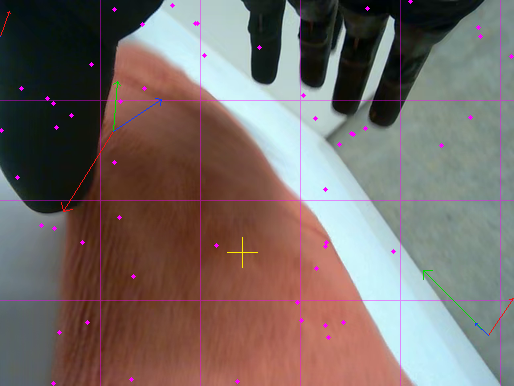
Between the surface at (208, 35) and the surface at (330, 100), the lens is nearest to the surface at (208, 35).
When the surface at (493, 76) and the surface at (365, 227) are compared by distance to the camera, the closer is the surface at (365, 227).
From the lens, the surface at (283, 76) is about 0.678 metres away.
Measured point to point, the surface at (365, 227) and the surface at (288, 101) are 0.368 metres apart.
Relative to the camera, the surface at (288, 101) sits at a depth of 0.727 metres.
